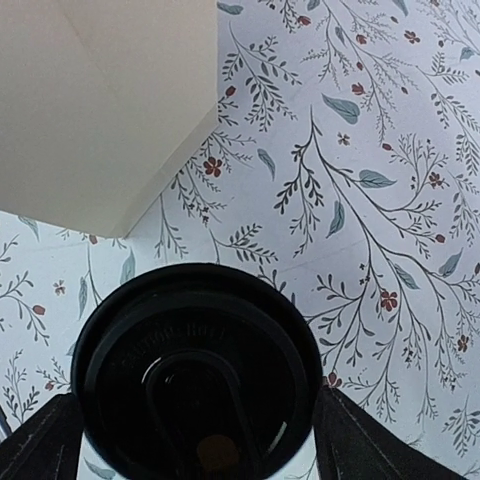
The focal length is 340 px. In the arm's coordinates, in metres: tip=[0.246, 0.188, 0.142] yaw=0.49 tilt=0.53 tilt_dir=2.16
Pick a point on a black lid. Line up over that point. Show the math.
Black lid: pixel (195, 376)
Where the gripper would land: (198, 395)
Error right in the image ≈ -0.001 m
Error up in the image ≈ 0.006 m
Image right, in the arm's axes = (cos(yaw), sin(yaw)) = (cos(0.49), sin(0.49)) = (0.882, 0.471)
Image up, in the arm's axes = (-sin(yaw), cos(yaw)) = (-0.471, 0.882)
Move = error right × image right + error up × image up = -0.001 × (0.882, 0.471) + 0.006 × (-0.471, 0.882) = (-0.004, 0.005) m
Target = tip + move = (0.246, 0.188) + (-0.004, 0.005) = (0.242, 0.193) m
Length of the move = √((-0.004)² + 0.005²) = 0.006 m
Already lined up (within 0.02 m)? 0.006 < 0.02, so yes
